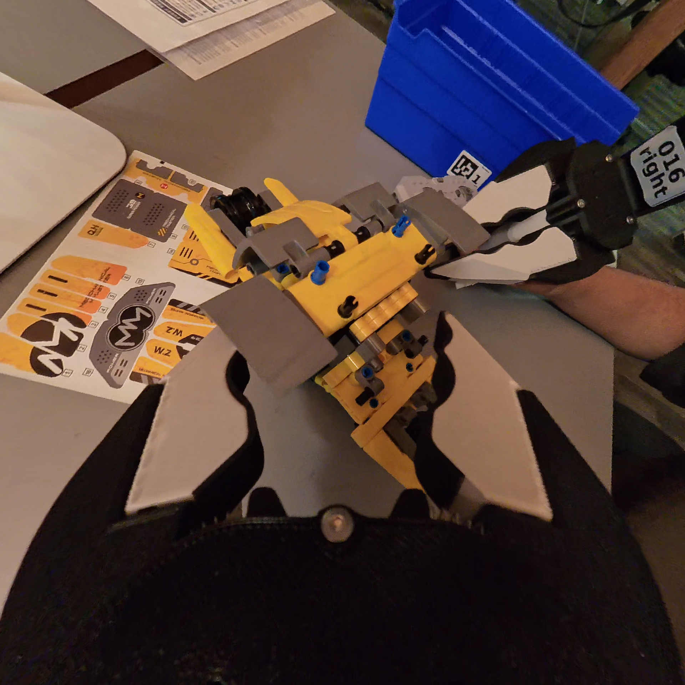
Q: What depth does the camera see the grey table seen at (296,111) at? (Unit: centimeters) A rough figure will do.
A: 31 cm
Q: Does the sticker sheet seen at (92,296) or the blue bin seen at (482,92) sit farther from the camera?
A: the blue bin
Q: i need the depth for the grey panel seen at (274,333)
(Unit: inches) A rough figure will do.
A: 4 in
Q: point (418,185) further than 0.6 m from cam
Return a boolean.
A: false
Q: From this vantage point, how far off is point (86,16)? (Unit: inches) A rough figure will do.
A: 10 in
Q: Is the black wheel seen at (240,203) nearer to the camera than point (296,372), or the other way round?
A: point (296,372)
